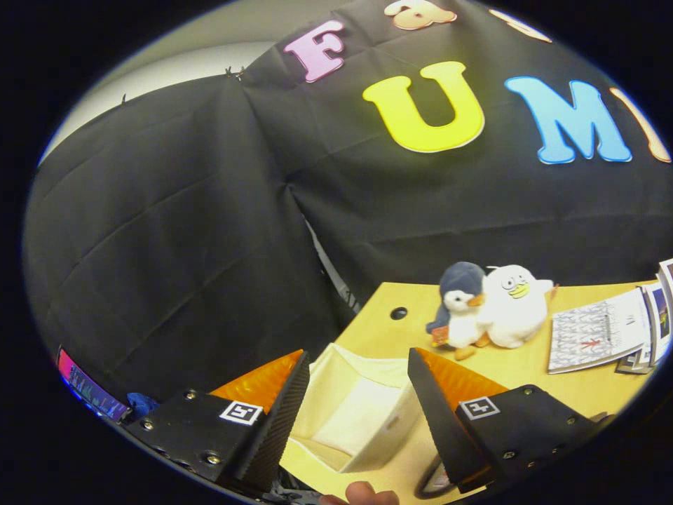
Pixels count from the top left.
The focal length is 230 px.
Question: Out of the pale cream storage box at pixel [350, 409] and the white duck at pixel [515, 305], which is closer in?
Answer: white duck

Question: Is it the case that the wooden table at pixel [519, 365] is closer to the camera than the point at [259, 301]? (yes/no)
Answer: Yes.

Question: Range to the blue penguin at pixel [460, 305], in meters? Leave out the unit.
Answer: 0.371

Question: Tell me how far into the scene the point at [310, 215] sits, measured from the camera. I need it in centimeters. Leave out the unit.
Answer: 100.0

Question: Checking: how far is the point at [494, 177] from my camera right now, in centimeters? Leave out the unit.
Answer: 47.4

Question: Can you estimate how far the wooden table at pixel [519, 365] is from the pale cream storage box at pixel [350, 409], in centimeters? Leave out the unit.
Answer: 38.7

